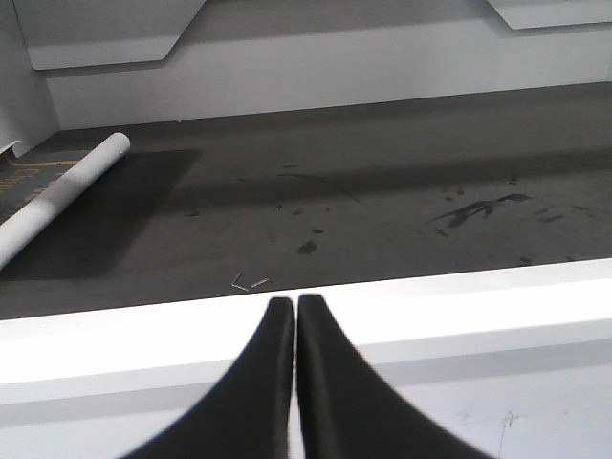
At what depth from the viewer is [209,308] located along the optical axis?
1.149 feet

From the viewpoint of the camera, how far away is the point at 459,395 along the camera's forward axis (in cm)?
35.4

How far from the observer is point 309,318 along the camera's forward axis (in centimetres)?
10.0

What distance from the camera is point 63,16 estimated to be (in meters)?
0.909

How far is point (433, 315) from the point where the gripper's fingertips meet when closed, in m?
0.237

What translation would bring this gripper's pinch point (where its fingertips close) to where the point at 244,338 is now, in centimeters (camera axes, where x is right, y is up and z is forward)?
(-3.6, -6.0, 20.4)

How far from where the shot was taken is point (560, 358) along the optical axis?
347 millimetres

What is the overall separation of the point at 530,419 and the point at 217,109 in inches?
33.11

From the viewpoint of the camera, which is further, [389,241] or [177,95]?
[177,95]

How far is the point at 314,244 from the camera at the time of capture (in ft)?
1.540

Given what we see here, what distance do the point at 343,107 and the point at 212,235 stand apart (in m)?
0.602

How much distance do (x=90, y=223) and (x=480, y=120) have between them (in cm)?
66.7

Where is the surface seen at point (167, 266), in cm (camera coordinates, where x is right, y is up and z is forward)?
(-12.3, -5.6, 45.2)

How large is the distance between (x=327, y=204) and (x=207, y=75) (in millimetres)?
564

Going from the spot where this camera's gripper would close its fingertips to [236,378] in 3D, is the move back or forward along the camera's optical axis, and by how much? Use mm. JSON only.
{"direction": "back", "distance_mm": 42}

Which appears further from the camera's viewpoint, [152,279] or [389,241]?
[389,241]

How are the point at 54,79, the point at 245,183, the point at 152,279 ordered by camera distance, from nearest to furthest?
1. the point at 152,279
2. the point at 245,183
3. the point at 54,79

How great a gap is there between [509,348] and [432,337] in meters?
0.059

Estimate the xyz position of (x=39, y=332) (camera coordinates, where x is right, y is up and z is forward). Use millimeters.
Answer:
(-186, -90, 342)

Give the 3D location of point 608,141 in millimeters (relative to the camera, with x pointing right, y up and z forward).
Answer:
(458, 99, 689)

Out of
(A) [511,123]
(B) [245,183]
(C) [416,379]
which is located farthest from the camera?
(A) [511,123]

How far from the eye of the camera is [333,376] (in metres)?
0.079

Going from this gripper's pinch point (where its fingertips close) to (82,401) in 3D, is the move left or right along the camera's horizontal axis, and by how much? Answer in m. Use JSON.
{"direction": "left", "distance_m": 0.146}

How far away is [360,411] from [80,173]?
64.0cm

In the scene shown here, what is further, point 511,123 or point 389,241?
point 511,123

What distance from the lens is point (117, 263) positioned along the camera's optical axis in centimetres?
46.3

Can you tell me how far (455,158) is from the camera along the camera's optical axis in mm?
673
